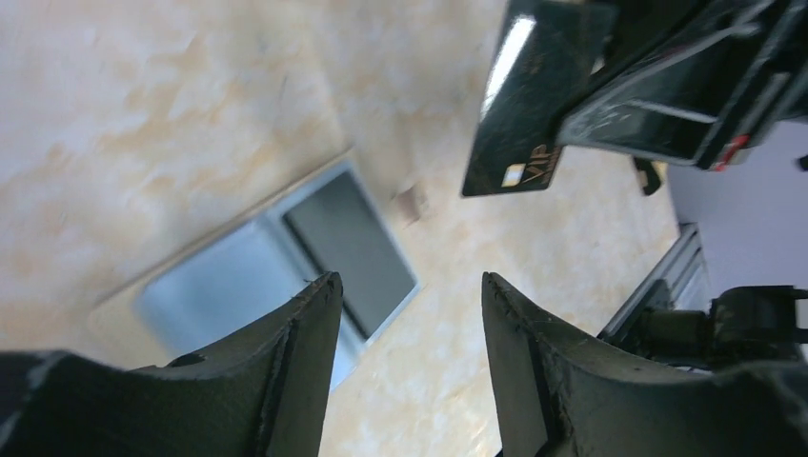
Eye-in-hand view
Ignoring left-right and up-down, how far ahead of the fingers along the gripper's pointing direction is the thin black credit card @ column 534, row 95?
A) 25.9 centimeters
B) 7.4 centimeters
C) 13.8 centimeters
B) 7.4 centimeters
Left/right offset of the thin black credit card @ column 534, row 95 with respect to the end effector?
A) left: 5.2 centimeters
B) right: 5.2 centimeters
B) right: 5.2 centimeters
